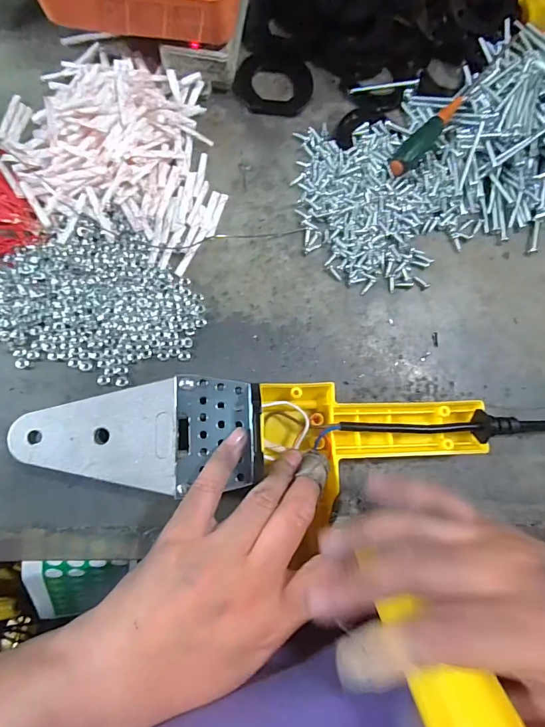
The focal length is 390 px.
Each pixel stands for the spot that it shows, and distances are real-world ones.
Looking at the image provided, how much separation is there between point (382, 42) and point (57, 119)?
24.8 centimetres

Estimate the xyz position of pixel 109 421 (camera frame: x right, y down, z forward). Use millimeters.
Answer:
(-95, 34, 229)

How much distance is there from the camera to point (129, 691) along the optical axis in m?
0.176

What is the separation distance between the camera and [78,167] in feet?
0.863

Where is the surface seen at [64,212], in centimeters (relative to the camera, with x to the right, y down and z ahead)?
(-13.9, -10.1, 26.3)

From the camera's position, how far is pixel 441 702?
0.473 feet

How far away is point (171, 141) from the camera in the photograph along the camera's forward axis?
28.4 centimetres

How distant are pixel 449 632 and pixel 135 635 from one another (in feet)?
0.441

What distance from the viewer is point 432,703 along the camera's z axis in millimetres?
146

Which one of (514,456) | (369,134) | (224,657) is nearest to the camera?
(224,657)

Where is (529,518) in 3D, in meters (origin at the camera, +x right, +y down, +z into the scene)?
(0.175, 0.105, 0.269)

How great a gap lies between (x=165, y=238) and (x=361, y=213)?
144 mm

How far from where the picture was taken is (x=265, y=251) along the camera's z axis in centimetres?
28.7

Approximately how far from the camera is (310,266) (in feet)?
0.945

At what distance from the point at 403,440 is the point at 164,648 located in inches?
6.97

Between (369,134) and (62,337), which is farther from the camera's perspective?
(369,134)

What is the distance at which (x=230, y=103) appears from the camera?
0.996 ft

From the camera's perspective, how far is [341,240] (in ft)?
0.946

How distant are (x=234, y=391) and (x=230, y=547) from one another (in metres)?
0.086

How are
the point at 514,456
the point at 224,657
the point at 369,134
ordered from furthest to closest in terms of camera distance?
the point at 369,134 > the point at 514,456 > the point at 224,657

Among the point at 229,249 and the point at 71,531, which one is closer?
the point at 71,531

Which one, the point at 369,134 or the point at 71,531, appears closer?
the point at 71,531

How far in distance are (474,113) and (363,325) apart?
0.187m
